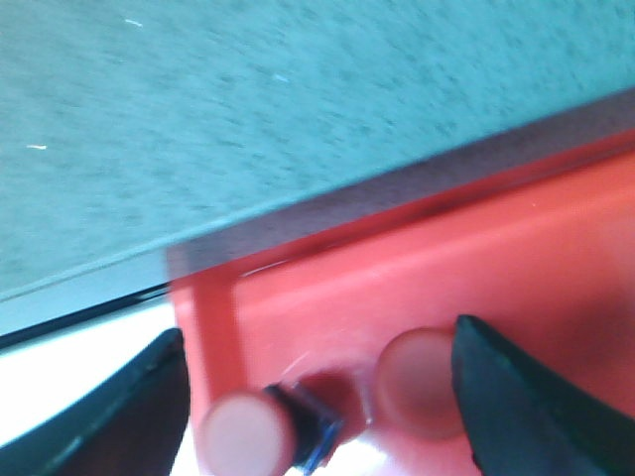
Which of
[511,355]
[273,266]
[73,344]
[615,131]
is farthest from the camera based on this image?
[73,344]

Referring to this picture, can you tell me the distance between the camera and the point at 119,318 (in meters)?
0.295

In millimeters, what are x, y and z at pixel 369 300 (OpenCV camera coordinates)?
(29, 39, 255)

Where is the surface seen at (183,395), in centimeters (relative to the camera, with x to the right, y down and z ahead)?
(-2.9, 3.7, 10.8)

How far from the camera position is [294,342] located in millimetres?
259

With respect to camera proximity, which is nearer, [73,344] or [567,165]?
[567,165]

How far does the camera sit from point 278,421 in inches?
6.97

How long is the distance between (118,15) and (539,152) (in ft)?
0.646

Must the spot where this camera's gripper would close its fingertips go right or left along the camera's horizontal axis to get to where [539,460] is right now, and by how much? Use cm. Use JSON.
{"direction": "right", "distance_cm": 3.2}

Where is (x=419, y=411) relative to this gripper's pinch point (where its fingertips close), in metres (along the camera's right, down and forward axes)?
(0.032, 0.030, 0.048)

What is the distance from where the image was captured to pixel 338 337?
254 mm

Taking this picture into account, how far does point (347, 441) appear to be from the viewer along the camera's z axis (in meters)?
0.238

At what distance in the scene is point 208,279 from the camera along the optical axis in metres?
0.260

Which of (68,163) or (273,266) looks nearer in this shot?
(68,163)

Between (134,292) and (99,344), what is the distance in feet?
0.246

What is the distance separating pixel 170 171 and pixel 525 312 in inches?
6.85

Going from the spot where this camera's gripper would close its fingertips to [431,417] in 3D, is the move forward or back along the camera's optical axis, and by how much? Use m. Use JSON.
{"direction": "forward", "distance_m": 0.047}

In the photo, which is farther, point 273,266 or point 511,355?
point 273,266

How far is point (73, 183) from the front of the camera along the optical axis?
0.688ft

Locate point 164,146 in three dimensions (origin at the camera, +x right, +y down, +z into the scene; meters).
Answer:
(-0.062, -0.033, 0.203)

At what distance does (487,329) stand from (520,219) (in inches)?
6.15

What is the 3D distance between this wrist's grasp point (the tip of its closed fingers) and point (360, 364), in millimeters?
137

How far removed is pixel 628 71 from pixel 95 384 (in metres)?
0.299

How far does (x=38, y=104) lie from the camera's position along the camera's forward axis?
22.9 cm

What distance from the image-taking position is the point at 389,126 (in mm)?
179

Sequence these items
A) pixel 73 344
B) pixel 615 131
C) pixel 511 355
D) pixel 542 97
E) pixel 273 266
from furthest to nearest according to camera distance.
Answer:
1. pixel 73 344
2. pixel 273 266
3. pixel 615 131
4. pixel 542 97
5. pixel 511 355

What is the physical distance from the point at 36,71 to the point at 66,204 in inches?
2.98
